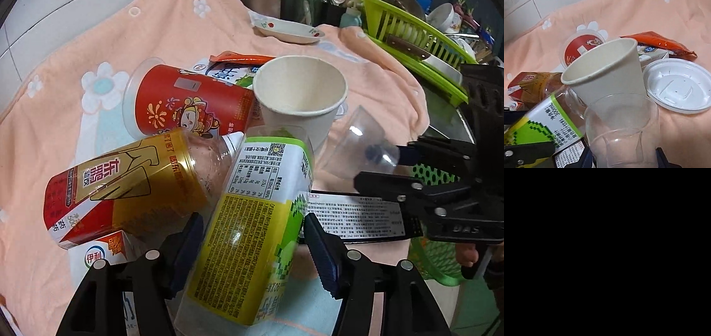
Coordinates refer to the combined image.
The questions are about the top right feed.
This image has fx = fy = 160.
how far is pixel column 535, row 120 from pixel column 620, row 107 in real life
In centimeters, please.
Approximately 8.6cm.
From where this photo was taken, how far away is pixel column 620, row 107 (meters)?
0.102m, roughly.
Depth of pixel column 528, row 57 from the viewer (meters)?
Somewhere near 0.454m.
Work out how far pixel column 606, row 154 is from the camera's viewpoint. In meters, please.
About 0.088m from the camera.
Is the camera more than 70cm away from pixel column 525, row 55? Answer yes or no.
no
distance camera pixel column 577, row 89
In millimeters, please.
Around 127mm.
